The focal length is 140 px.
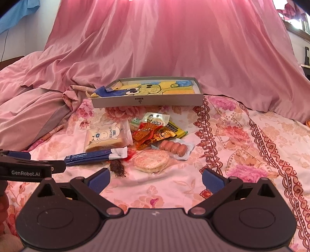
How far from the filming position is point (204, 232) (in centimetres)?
4.3

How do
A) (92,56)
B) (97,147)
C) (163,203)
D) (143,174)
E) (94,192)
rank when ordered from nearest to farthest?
1. (94,192)
2. (163,203)
3. (143,174)
4. (97,147)
5. (92,56)

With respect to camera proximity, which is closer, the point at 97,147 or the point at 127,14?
the point at 97,147

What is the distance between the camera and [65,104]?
49.7 cm

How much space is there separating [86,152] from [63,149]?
0.315ft

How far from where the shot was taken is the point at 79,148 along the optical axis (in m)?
0.35

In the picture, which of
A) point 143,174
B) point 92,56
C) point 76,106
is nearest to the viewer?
point 143,174

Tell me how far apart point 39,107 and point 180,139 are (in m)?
0.49

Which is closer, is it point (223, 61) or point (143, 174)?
point (143, 174)

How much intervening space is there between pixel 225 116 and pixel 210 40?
17.65 inches

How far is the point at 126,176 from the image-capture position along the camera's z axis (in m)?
0.25

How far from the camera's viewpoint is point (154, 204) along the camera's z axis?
211 mm

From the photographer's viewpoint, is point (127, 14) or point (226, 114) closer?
point (226, 114)

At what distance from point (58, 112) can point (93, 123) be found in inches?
6.06

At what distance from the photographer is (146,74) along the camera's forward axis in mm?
638

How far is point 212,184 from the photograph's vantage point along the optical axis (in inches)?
4.04

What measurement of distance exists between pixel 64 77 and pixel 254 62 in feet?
2.88

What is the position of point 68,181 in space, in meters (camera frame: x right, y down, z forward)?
(-0.181, 0.095, 0.244)

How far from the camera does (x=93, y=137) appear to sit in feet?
1.18

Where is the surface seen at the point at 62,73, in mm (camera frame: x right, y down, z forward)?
(-440, -286, 523)

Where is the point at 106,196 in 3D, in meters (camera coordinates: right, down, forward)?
(-0.086, 0.108, 0.225)

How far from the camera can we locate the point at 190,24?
0.55m

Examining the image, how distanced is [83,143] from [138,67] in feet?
1.46
